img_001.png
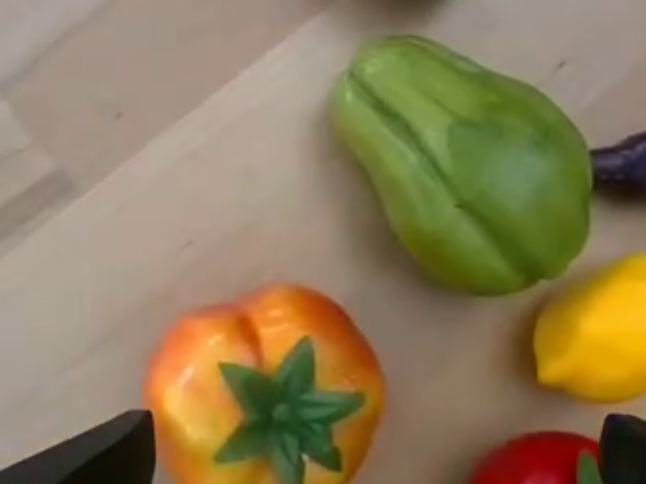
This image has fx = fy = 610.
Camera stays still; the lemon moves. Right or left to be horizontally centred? left
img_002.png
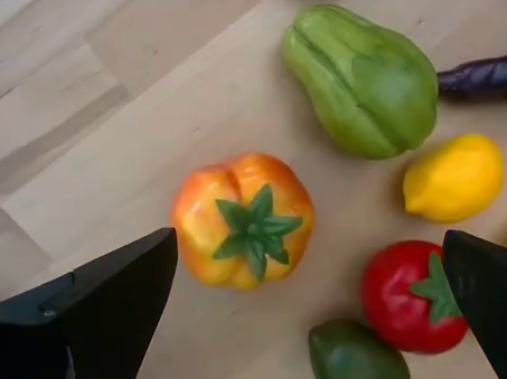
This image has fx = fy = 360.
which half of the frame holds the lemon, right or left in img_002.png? right
